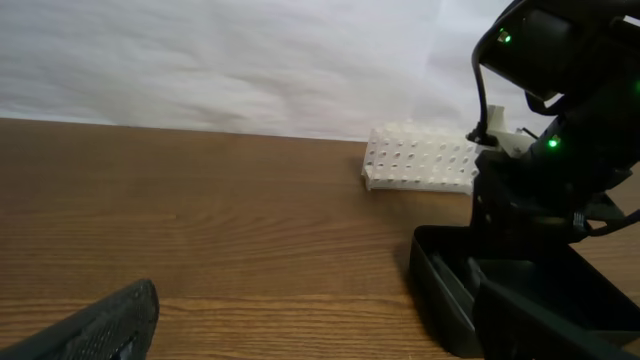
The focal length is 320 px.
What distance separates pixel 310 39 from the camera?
0.56 metres

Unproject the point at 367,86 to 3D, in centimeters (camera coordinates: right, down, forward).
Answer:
(10.0, -17.7, 60.6)

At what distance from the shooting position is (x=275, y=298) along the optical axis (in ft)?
0.99

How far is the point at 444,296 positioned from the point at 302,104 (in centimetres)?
43.2

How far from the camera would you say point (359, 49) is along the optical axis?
57.1 centimetres

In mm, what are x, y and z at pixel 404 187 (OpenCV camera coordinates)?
(141, 10, 506)

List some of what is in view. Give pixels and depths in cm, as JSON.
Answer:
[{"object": "tray", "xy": [440, 289], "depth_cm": 28.9}, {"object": "rack", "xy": [421, 160], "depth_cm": 48.5}]

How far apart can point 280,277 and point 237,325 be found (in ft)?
0.22

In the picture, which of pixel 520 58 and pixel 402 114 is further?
pixel 402 114

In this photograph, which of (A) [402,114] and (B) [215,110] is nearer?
(B) [215,110]

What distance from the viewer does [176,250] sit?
34.1 centimetres

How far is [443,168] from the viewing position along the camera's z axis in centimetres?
49.5

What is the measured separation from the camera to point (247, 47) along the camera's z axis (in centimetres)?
55.1

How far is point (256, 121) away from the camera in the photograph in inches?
24.40

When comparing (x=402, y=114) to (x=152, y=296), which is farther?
(x=402, y=114)

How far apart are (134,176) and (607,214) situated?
51.7 centimetres

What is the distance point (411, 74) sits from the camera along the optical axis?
602mm

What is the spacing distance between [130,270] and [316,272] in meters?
0.18
